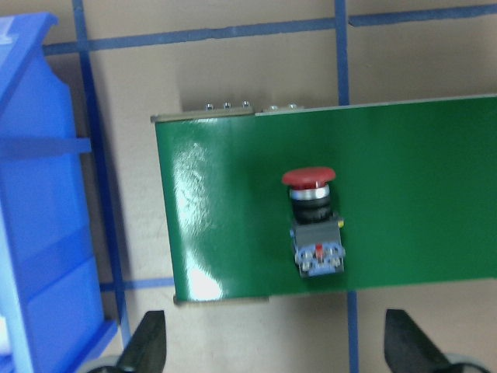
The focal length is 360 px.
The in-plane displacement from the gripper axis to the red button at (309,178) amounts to 3.1 centimeters right and 5.2 centimeters up.
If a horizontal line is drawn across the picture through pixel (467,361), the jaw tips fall above it.
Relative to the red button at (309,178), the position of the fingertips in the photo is lower.
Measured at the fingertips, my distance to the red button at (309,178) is 13.1 centimeters.
